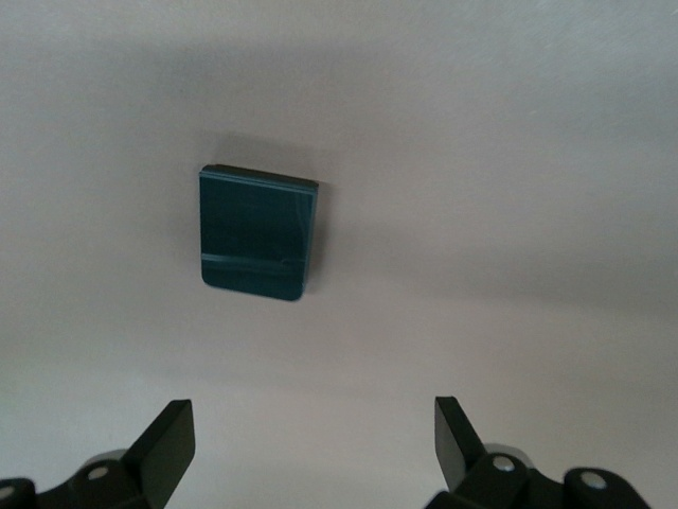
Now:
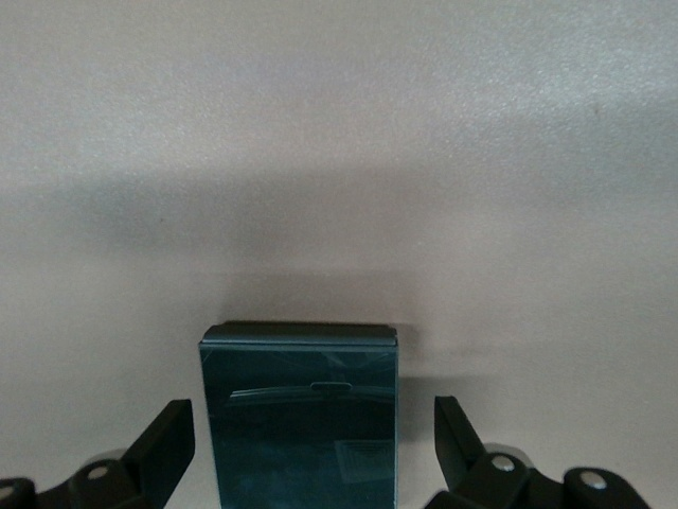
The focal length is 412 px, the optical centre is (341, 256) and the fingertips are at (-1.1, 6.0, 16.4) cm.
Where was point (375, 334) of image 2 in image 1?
[307, 184]
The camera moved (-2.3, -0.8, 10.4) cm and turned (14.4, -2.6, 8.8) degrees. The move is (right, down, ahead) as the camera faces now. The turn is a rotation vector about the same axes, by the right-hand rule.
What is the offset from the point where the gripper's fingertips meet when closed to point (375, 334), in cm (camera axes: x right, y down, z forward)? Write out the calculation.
Match in image 1: (307, 184)
Lens distortion: small
With the camera's turn undone = (307, 184) rotated by (-14.4, 2.6, -8.8) degrees = (323, 293)
Parallax in x = 323 - 375 = -52 px
Pixels from centre = 323 - 341 = -18 px
Depth = (focal length * move right - pixels from centre * move ahead) / parallax = (412 * (-2.3) - (-18) * 10.4) / (-52) = (-947.6 - (-187.2)) / (-52) = -760.4 / (-52) = 14.6 cm
Right of the camera = (x - centre x) * depth / focal length = (375 - 341) * 14.6 / 412 = 1.2 cm
Down from the camera = (y - centre y) * depth / focal length = (334 - 256) * 14.6 / 412 = 2.8 cm
Offset = (right, down, depth) - fingertips = (1.2, 2.8, 14.6) - (-1.1, 6.0, 16.4) = (2.3, -3.2, -1.8) cm
Would closing now pinch that exact spot? no
